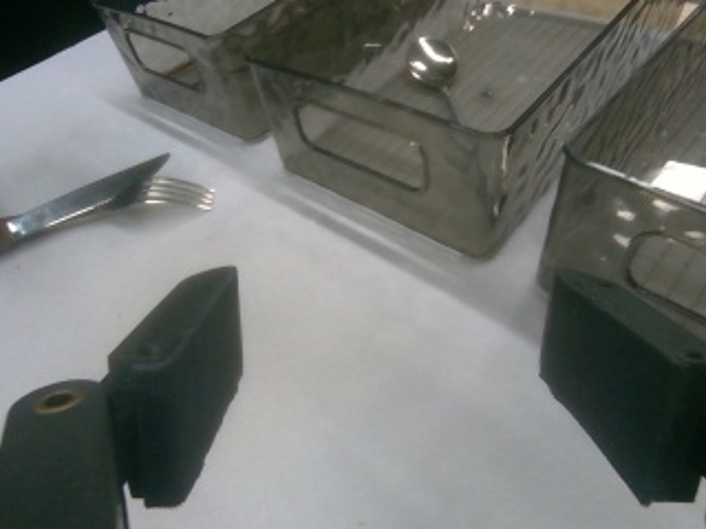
Distance of the knife near [69, 206] from the lens? Round it. Answer in a sentence. Answer: The camera is separated from the knife near [69, 206] by 30 cm.
Camera-to-point at [245, 42] range? Round it. Answer in a sentence. Answer: In camera coordinates, the point at [245, 42] has a depth of 29 cm.
Less than 33 cm from the camera: is that where the point at [237, 444] is? Answer: Yes.
Say which is more distant from the camera: the point at [576, 225] or the point at [468, 214]. Answer in a sentence. Answer: Depth comparison of the point at [576, 225] and the point at [468, 214]: the farther is the point at [468, 214].
